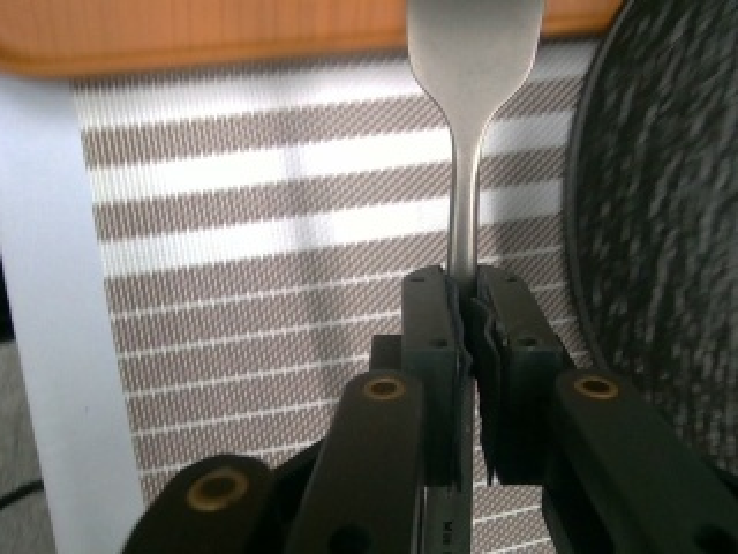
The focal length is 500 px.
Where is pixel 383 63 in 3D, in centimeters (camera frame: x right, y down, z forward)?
(0.5, -6.9, 16.3)

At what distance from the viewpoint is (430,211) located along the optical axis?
16.7cm

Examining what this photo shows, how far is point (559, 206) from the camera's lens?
16.9 centimetres

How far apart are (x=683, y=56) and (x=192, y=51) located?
15.0cm

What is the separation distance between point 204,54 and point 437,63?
90 millimetres

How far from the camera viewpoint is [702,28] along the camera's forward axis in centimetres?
14.5

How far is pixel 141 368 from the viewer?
166 mm

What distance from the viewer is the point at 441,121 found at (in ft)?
0.542

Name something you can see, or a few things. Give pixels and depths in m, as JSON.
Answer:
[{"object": "striped placemat", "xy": [261, 229], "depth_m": 0.164}]

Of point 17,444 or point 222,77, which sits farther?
point 17,444

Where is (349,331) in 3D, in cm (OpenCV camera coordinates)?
(-0.6, 1.8, 16.8)

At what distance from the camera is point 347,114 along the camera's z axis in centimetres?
16.3

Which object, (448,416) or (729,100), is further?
(729,100)

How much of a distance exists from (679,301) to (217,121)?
0.160 m

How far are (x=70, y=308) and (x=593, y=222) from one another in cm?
16.3

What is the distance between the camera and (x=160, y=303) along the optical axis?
16.5cm

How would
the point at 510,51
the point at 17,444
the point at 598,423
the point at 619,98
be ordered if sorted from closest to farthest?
1. the point at 598,423
2. the point at 510,51
3. the point at 619,98
4. the point at 17,444

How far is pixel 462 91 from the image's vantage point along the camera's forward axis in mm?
96
